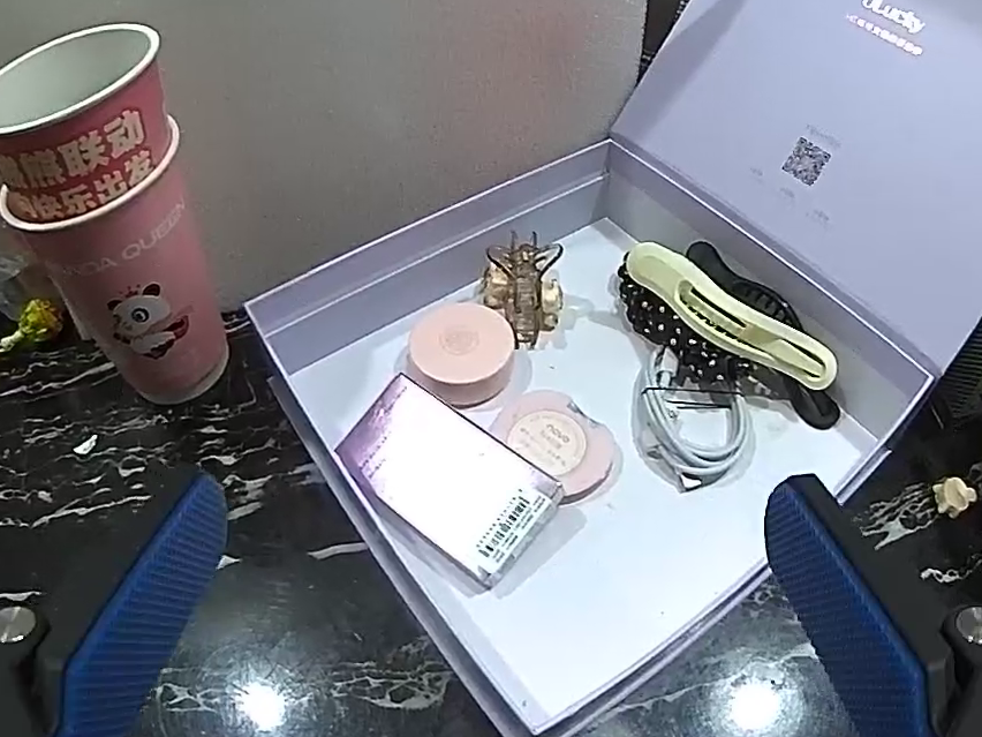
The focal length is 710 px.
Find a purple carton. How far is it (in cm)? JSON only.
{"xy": [453, 489], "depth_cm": 28.1}
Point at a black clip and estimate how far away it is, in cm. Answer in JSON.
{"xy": [816, 408], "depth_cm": 31.3}
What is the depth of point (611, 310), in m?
0.372
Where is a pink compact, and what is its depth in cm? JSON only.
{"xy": [563, 443], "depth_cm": 30.3}
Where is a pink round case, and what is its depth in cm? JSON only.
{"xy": [461, 351], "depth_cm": 32.8}
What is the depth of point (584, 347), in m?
0.355
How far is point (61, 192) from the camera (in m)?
0.232
